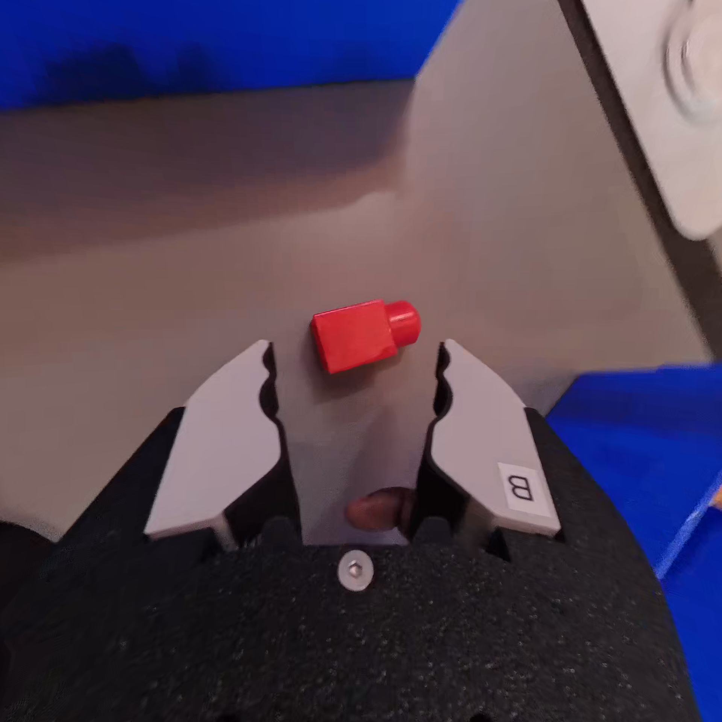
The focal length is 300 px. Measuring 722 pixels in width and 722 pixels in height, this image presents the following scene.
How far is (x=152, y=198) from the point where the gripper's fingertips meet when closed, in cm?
13.7

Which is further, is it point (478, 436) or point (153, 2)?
point (153, 2)

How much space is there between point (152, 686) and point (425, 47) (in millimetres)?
258

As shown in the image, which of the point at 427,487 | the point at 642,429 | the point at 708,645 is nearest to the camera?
the point at 427,487

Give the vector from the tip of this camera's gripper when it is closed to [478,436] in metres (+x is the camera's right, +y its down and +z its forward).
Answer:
(0.033, 0.028, -0.064)

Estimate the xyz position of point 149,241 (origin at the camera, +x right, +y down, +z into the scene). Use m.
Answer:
(-0.114, -0.065, 0.164)

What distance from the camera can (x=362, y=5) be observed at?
0.442 feet

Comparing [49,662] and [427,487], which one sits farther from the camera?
[427,487]

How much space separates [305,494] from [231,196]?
179 millimetres

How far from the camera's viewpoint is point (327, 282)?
0.605 ft

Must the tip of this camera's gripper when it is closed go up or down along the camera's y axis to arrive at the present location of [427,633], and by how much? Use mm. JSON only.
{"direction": "down", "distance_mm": 48}

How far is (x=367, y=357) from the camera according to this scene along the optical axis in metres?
0.163

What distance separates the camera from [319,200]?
182mm

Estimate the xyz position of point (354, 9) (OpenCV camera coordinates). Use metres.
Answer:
(-0.003, -0.158, 0.136)

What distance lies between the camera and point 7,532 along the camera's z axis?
15.0cm

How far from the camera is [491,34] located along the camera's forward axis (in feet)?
0.659

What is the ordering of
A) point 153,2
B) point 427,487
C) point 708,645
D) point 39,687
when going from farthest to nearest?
1. point 708,645
2. point 153,2
3. point 427,487
4. point 39,687

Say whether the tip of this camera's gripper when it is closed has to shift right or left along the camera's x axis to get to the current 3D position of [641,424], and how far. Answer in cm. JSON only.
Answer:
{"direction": "right", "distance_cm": 14.5}

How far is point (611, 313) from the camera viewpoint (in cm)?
22.7

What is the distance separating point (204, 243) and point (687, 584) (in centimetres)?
42.2

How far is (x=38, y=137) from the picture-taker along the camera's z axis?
152 millimetres

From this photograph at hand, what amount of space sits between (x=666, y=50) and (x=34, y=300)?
447 millimetres

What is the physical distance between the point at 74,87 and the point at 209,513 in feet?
0.687

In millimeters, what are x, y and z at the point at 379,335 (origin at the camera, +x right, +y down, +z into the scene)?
(10, -14, 164)

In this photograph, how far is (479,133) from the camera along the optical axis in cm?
20.2

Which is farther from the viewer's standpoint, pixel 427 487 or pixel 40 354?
pixel 40 354

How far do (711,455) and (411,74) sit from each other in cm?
24.8
